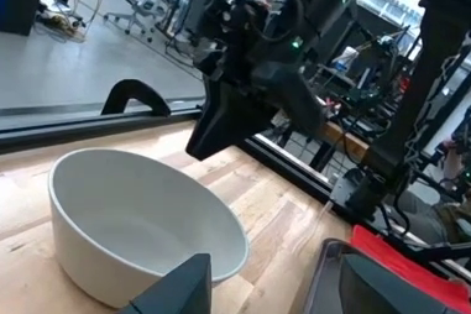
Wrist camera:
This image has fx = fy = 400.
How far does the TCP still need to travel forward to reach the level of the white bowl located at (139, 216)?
about 27.5 centimetres
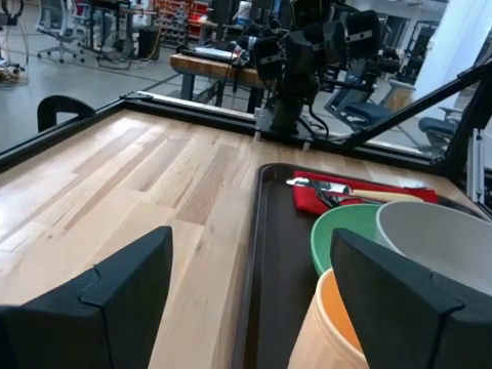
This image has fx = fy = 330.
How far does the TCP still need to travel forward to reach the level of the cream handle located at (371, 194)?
about 37.1 centimetres
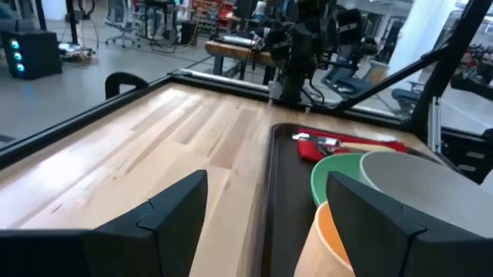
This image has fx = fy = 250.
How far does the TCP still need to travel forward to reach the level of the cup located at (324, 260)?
about 4.0 centimetres
